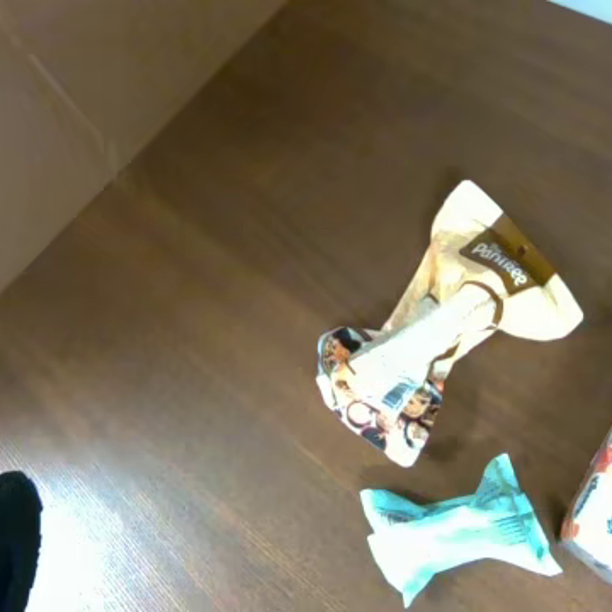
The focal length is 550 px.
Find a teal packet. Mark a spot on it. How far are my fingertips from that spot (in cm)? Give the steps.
Where the fingertips would meet: at (344, 502), depth ≈ 9.5 cm
Teal packet: at (481, 526), depth ≈ 36.2 cm
Ahead = object depth - fingertip depth = 36.2 - 9.5 = 26.7 cm
Right of the fingertips ≈ 8.8 cm
Down from the fingertips ≈ 11.0 cm
Straight-line distance = √(ahead² + right² + down²) = √(26.7² + 8.8² + 11.0²) = 30.2 cm
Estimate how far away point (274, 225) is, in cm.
53.6
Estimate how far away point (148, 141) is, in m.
0.605
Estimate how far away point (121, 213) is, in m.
0.574
